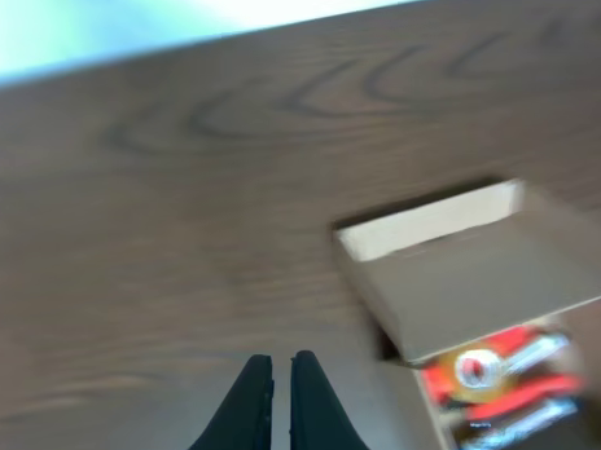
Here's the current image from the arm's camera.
Please report the distance between the lens and the spot at pixel (365, 166).
[A] 469mm
[B] 311mm
=> [A]
Please report the distance between the lens and the spot at pixel (259, 141).
[A] 326mm
[B] 463mm
[C] 657mm
[D] 229mm
=> [B]
Please report the distance between the lens and the spot at pixel (97, 374).
[A] 225mm
[B] 378mm
=> [B]
Please report the distance between the lens and the spot at pixel (42, 166).
[A] 426mm
[B] 197mm
=> [A]
